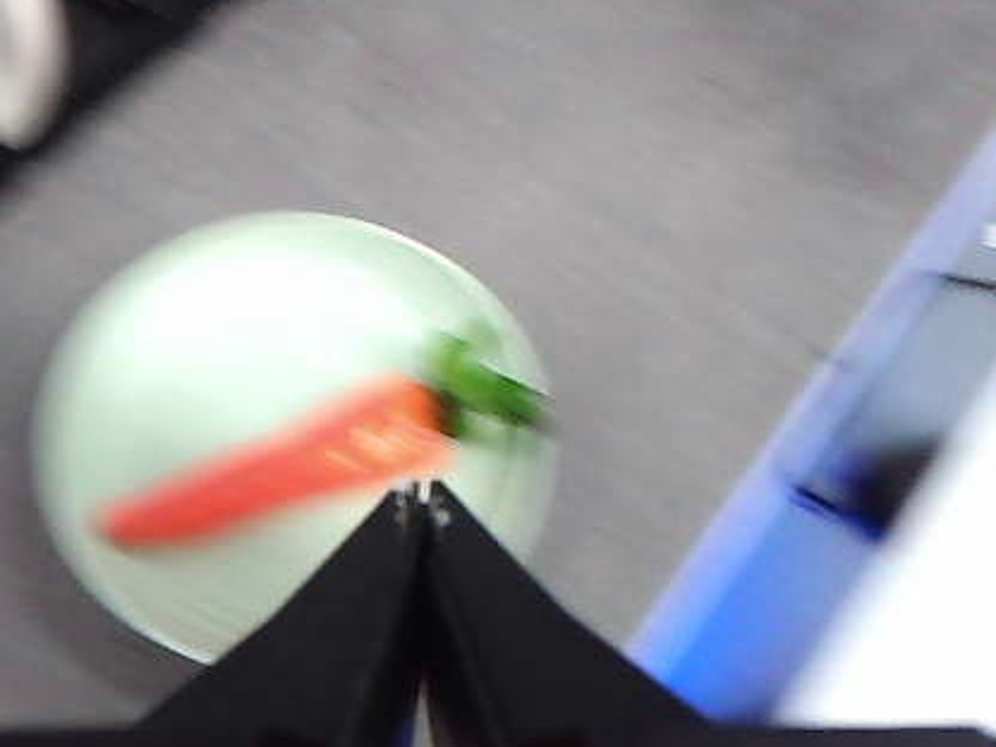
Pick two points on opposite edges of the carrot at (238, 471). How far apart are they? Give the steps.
Real span ~ 14.5 cm
Opposite edges: (101, 510), (442, 415)
Apparent span = sqrt((442 - 101)**2 + (510 - 415)**2) = 354 px
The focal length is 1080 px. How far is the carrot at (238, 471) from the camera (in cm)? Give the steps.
Distance from the camera = focal length * real span / apparent span = 1080 * 14.5 / 354 = 44.2 cm
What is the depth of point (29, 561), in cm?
44.7
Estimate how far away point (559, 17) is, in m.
0.599
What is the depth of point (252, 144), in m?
0.559
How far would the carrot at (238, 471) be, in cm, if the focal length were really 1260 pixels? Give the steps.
Distance from the camera = focal length * real span / apparent span = 1260 * 14.5 / 354 = 51.6 cm
